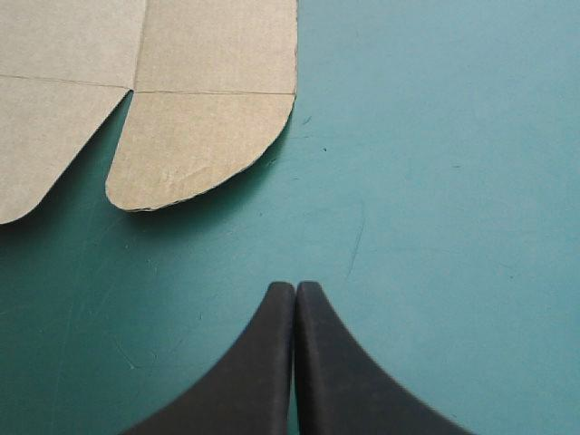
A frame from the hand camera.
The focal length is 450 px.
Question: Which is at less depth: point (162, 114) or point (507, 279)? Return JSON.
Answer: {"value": "point (507, 279)"}

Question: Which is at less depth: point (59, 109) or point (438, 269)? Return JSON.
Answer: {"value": "point (438, 269)"}

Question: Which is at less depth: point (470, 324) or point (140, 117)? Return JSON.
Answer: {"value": "point (470, 324)"}

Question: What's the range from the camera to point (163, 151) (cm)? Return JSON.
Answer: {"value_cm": 24.3}

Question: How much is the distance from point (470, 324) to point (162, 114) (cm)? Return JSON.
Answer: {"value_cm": 19.6}

